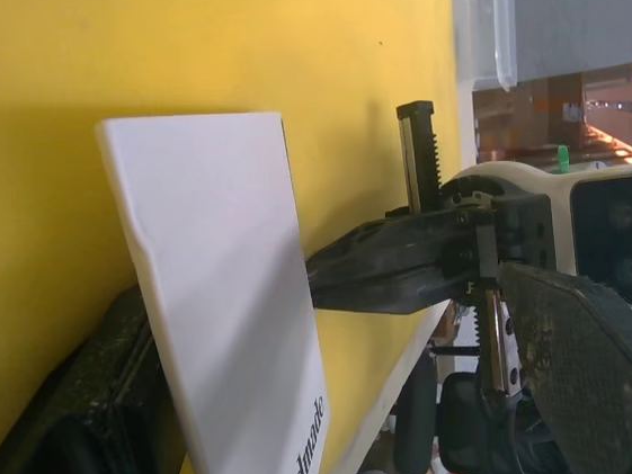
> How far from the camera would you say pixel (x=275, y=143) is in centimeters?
9.5
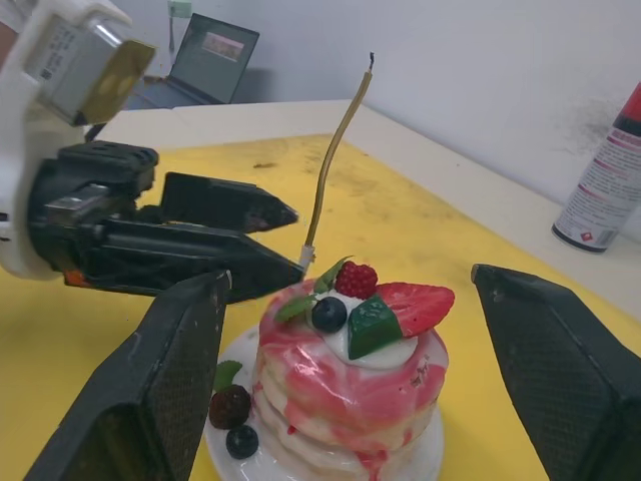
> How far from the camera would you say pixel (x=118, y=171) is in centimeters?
15.3
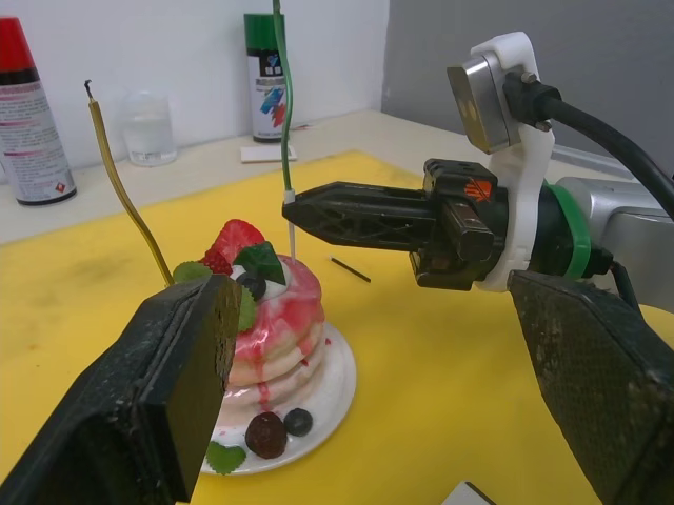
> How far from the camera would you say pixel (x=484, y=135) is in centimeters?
17.0
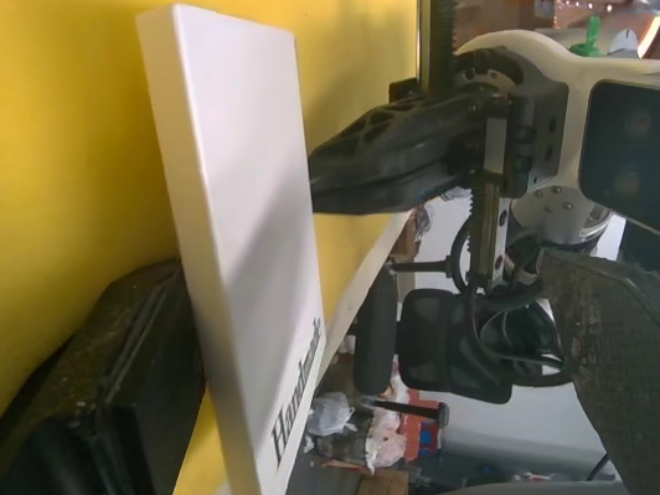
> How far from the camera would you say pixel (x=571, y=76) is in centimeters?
16.2
